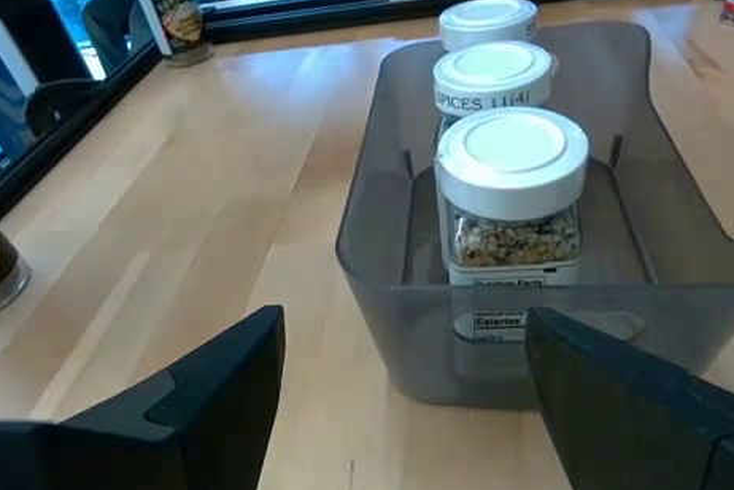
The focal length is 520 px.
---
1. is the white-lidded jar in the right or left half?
right
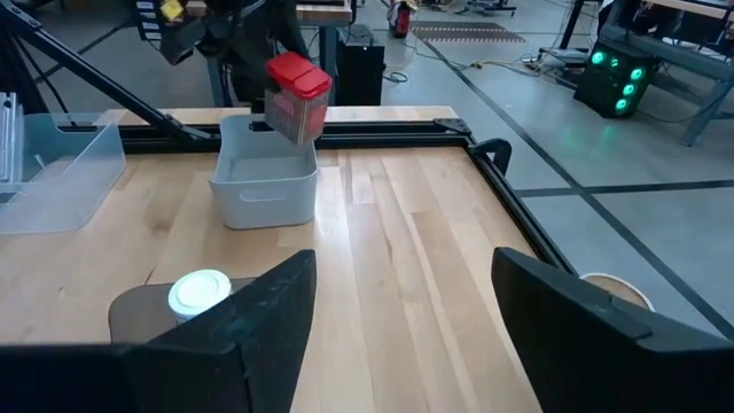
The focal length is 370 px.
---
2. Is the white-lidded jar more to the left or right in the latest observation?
left
